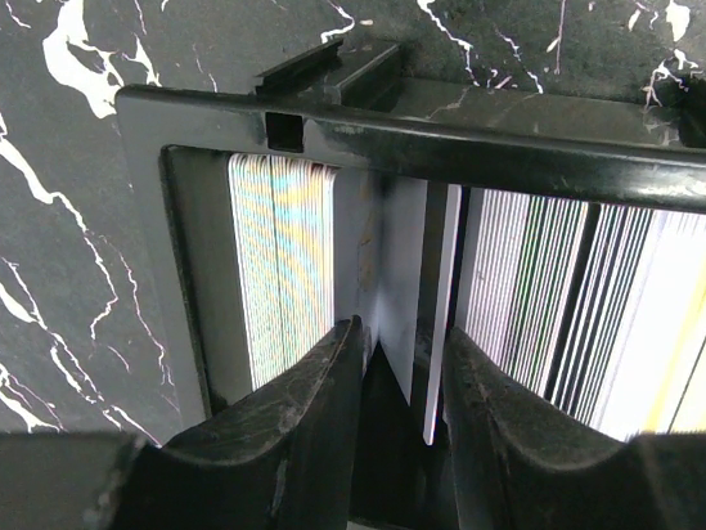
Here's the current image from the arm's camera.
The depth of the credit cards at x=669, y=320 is 5.0 in.
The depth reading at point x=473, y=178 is 3.7 in.
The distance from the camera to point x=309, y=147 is 4.0 in.
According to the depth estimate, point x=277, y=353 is 5.9 in from the camera.
